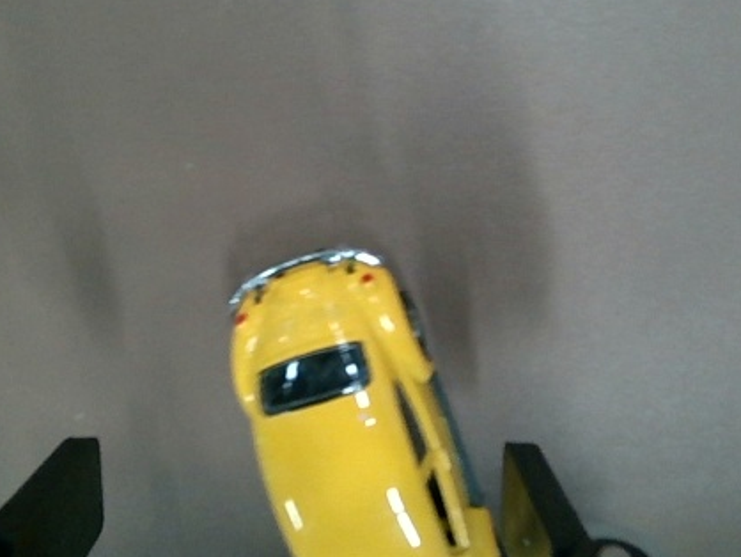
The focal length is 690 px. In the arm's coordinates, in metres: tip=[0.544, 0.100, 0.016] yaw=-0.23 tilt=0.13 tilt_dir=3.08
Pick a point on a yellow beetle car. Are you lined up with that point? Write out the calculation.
Yellow beetle car: at (390, 538)
Going straight down, the gripper lands at: (308, 458)
Offset right in the image ≈ 0.020 m
Offset up in the image ≈ -0.009 m
Image right, in the arm's axes = (cos(yaw), sin(yaw)) = (cos(-0.23), sin(-0.23)) = (0.974, -0.228)
Image up, in the arm's axes = (-sin(yaw), cos(yaw)) = (0.228, 0.974)
Move = offset right * image right + offset up * image up = 0.020 * (0.974, -0.228) + (-0.009) * (0.228, 0.974) = (0.017, -0.013) m
Goal = tip + move = (0.544, 0.100) + (0.017, -0.013) = (0.561, 0.087) m
Length of the move = sqrt(0.017^2 + (-0.013)^2) = 0.021 m
Lined up (within 0.02 m)? 0.021 >= 0.02, so no
